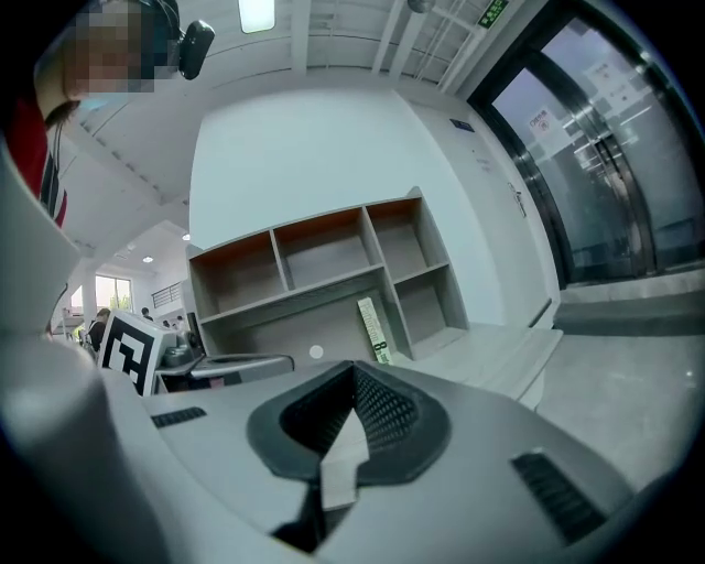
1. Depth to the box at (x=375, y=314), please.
Approximately 428 mm
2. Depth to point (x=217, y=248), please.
Approximately 432 mm
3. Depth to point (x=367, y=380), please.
Approximately 85 mm
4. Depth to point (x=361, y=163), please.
Approximately 684 mm
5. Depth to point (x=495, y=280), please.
Approximately 754 mm
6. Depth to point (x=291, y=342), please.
Approximately 553 mm
